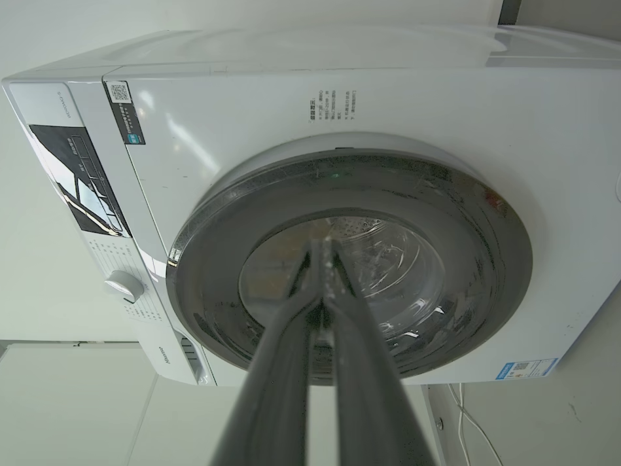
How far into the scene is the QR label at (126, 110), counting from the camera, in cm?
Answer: 33.4
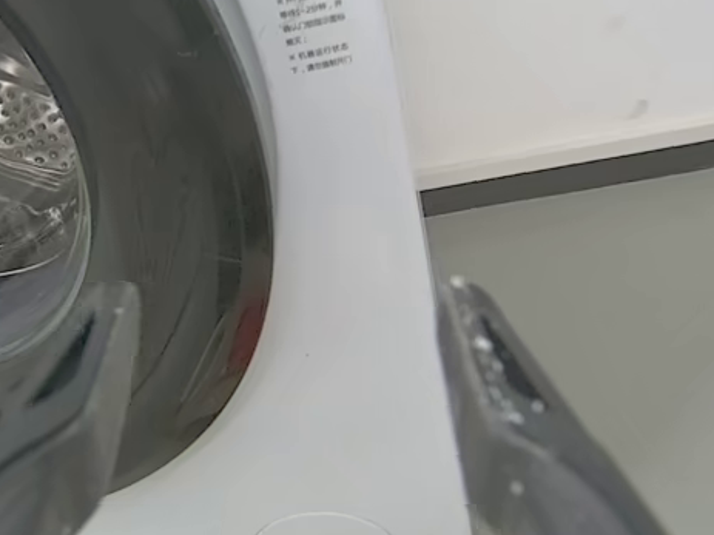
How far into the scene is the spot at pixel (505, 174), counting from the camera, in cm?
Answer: 109.4
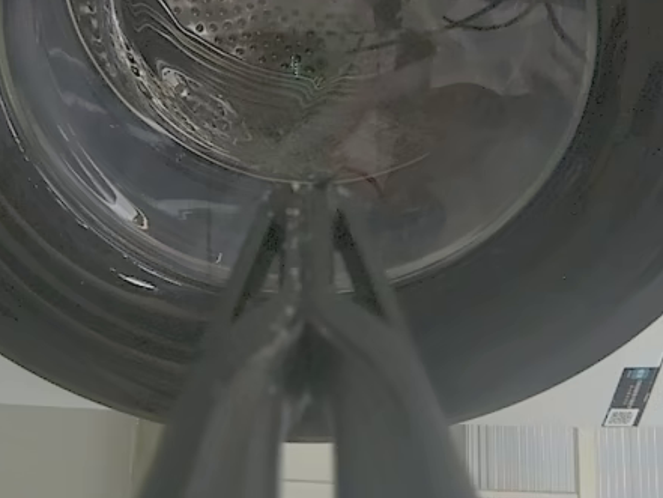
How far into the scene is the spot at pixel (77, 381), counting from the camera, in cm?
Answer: 46.2
